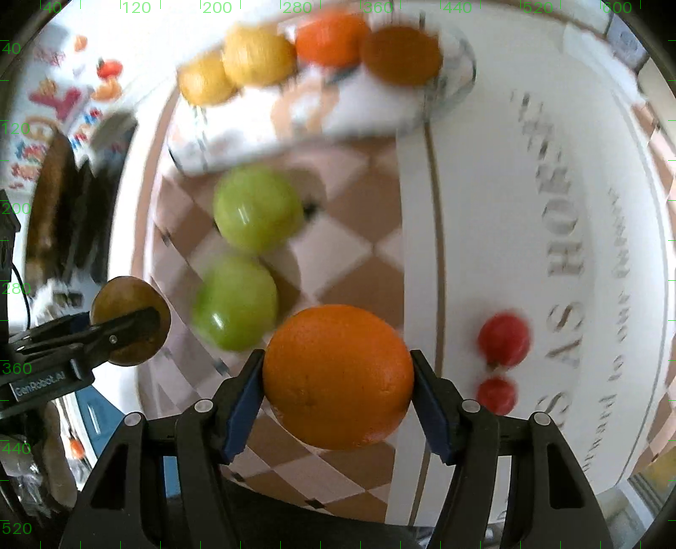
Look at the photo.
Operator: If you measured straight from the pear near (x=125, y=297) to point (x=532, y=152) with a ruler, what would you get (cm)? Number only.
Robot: 28.3
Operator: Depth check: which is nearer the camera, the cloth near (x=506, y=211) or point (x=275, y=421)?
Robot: cloth near (x=506, y=211)
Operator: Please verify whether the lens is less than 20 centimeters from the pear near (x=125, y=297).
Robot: Yes
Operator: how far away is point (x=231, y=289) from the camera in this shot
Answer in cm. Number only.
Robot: 13.9
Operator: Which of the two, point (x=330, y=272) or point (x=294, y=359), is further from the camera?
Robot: point (x=330, y=272)
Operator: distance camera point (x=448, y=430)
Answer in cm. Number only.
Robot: 6.1
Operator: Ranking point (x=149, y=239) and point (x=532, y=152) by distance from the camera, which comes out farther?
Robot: point (x=149, y=239)
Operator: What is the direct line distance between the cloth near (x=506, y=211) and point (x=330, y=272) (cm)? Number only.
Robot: 12.0
